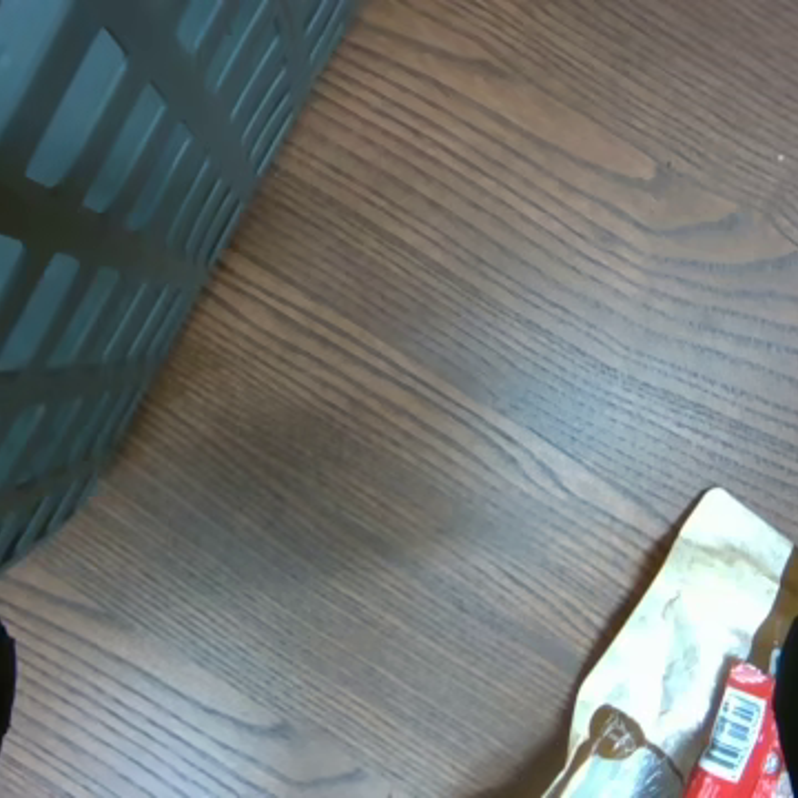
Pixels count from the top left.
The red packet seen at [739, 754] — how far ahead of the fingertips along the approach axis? 4.7 inches
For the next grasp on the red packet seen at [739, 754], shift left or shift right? right
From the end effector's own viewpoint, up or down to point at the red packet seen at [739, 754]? down
